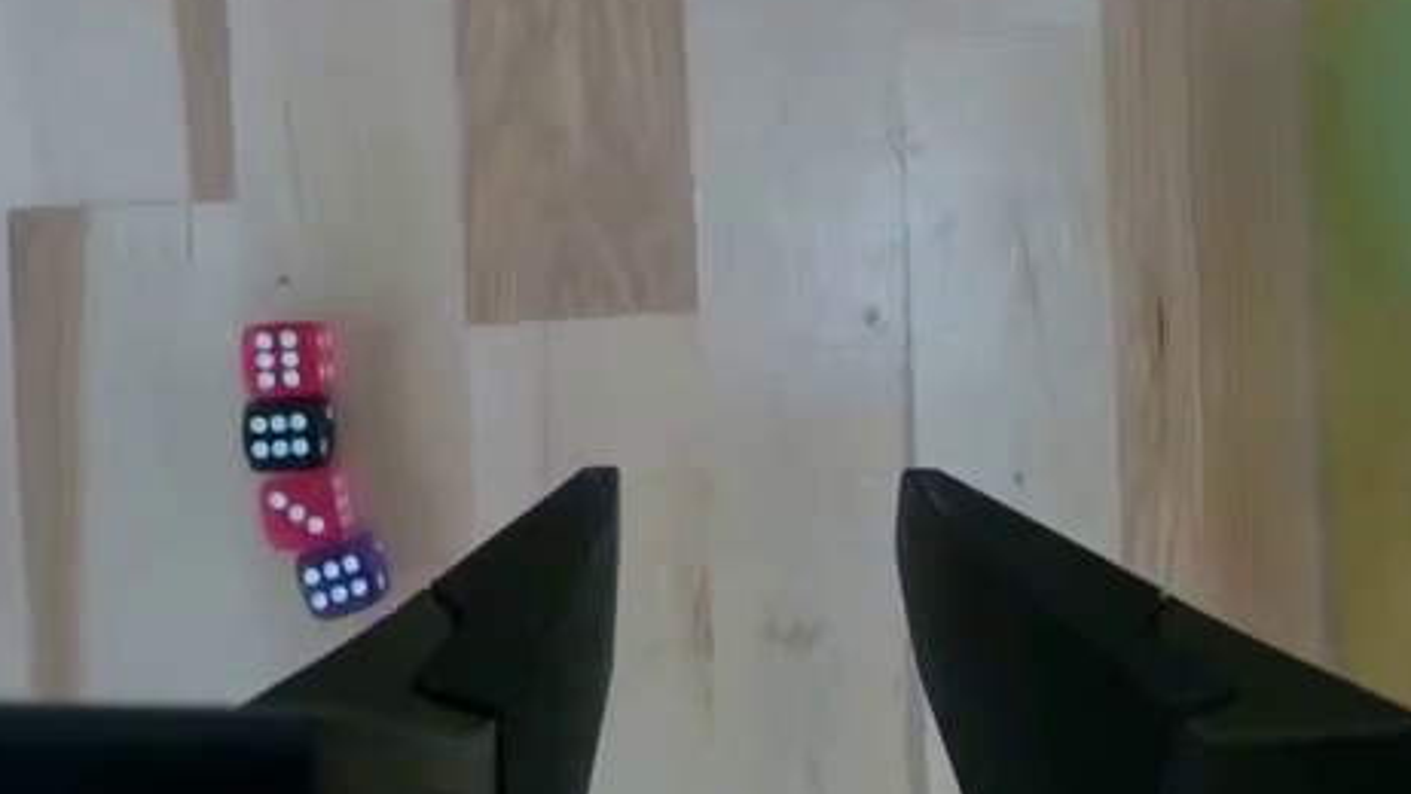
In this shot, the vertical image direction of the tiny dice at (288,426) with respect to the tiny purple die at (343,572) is up.
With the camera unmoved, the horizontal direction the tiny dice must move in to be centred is right.
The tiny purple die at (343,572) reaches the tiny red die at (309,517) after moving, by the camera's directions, 0.6 centimetres to the left, 1.0 centimetres up and 0.1 centimetres back.
